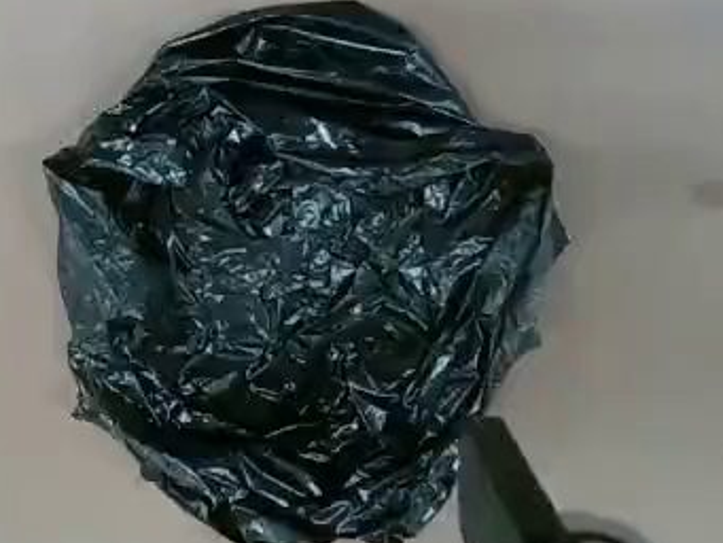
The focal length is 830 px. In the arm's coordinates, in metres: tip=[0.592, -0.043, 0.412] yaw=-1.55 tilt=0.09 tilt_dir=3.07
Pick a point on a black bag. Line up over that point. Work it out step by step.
Black bag: at (304, 274)
Going straight down, the gripper lands at: (268, 115)
Error right in the picture ~ 0.023 m
Error up in the picture ~ -0.117 m
Picture right, in the arm's axes = (cos(yaw), sin(yaw)) = (cos(-1.55), sin(-1.55)) = (0.021, -1.000)
Picture up, in the arm's axes = (-sin(yaw), cos(yaw)) = (1.000, 0.021)
Move = error right * picture right + error up * picture up = 0.023 * (0.021, -1.000) + (-0.117) * (1.000, 0.021) = (-0.117, -0.025) m
New position = tip + move = (0.592, -0.043) + (-0.117, -0.025) = (0.475, -0.068) m
Distance to move = sqrt((-0.117)**2 + (-0.025)**2) = 0.120 m
Lined up before moving (within 0.02 m)? 0.120 >= 0.02, so no
